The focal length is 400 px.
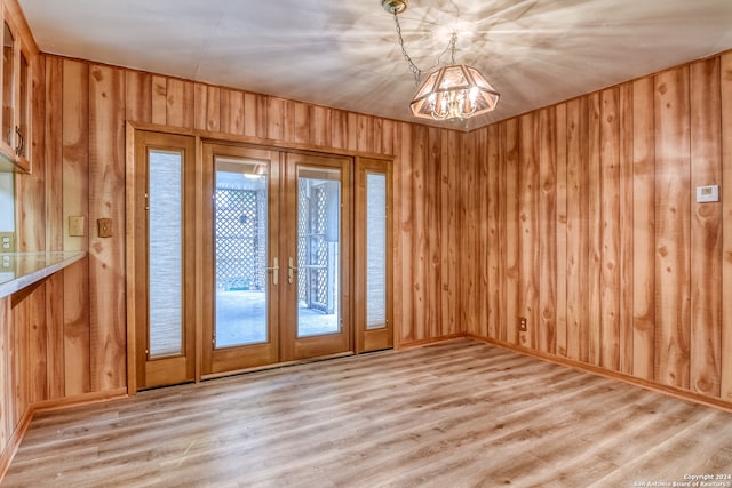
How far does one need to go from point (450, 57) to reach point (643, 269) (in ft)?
7.70

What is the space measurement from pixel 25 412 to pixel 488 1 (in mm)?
3912

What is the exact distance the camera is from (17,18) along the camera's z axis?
7.57 feet

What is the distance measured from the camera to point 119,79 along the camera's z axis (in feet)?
10.3

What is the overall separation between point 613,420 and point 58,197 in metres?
4.23

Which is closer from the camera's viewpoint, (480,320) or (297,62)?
(297,62)

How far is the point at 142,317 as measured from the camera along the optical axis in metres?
3.23

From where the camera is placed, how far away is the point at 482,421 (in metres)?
2.71

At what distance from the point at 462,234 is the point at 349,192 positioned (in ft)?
5.40

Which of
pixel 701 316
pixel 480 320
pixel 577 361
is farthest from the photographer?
pixel 480 320

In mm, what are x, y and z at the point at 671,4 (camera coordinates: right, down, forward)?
(1743, -1369, 2285)

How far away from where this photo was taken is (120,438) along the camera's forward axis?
2.49 metres

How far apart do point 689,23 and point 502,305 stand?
299 cm

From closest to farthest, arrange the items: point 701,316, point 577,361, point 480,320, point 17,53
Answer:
point 17,53, point 701,316, point 577,361, point 480,320

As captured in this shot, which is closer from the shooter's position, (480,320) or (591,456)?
(591,456)

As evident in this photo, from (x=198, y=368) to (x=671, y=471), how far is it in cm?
332

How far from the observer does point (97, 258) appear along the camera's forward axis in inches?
120

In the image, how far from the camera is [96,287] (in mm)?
3057

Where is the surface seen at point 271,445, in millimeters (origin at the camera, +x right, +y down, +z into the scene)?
(-566, 1207, 2404)

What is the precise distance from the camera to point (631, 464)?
2.19 meters

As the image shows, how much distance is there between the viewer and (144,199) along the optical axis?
10.6 ft

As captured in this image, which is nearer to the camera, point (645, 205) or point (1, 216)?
point (1, 216)

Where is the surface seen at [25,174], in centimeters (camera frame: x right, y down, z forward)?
(-233, -48, 274)
